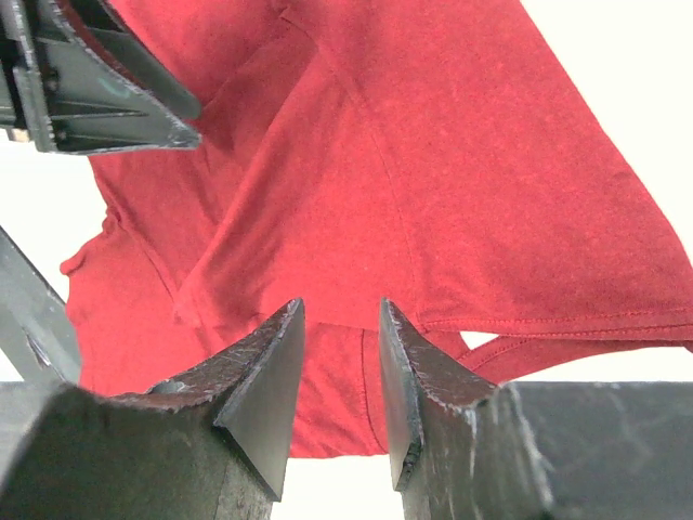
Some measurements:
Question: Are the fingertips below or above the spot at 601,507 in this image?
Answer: Above

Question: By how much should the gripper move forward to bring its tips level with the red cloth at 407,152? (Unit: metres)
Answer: 0.121

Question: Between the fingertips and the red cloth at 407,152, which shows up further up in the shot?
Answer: The red cloth at 407,152

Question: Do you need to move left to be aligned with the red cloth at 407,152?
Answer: No

